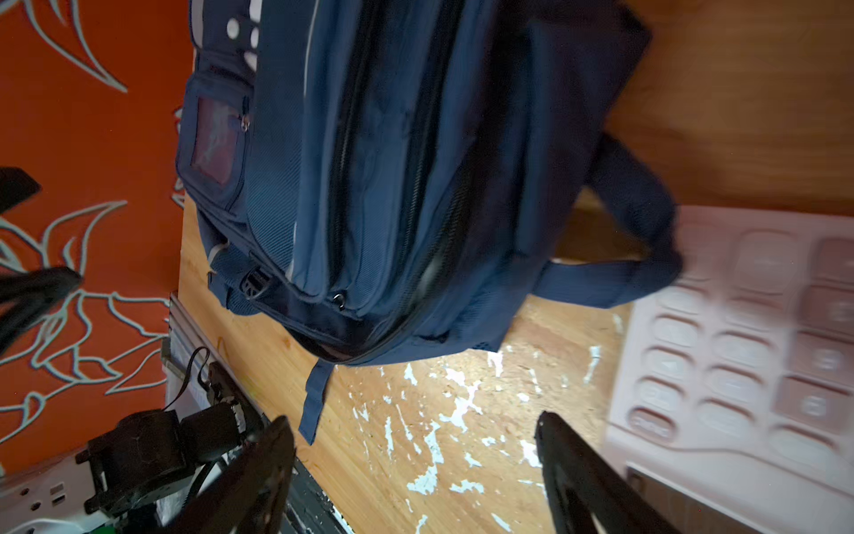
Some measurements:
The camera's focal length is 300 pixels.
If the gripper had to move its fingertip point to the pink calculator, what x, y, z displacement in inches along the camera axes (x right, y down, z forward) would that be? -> [5.1, 0.5, 1.1]
